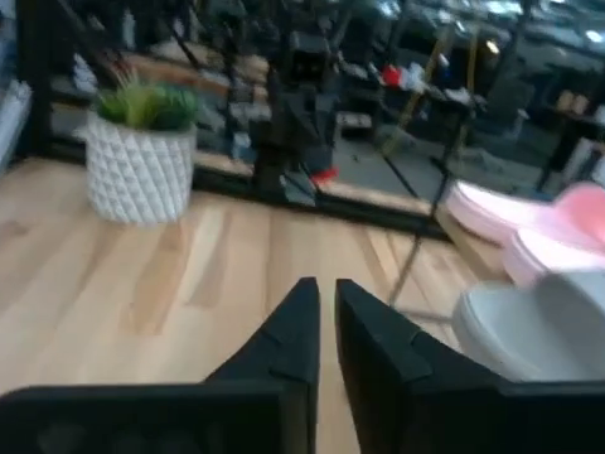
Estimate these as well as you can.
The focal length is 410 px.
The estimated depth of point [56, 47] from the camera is 57.5 centimetres.
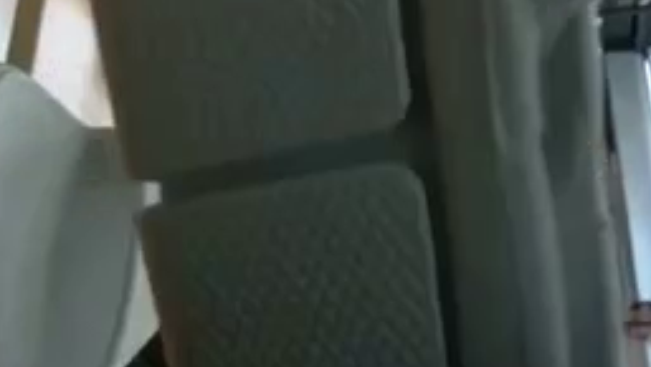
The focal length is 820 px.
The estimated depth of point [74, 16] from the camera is 31.0 centimetres.
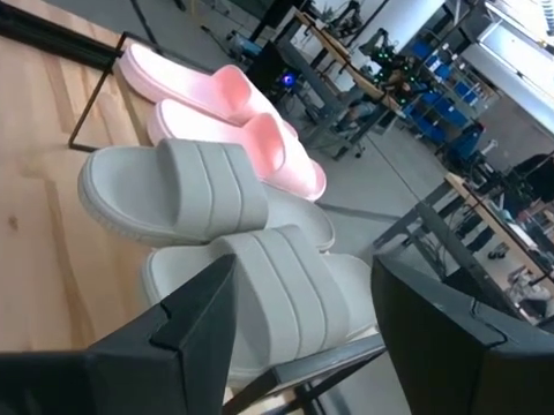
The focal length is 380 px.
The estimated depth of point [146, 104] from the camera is 40.9 centimetres.
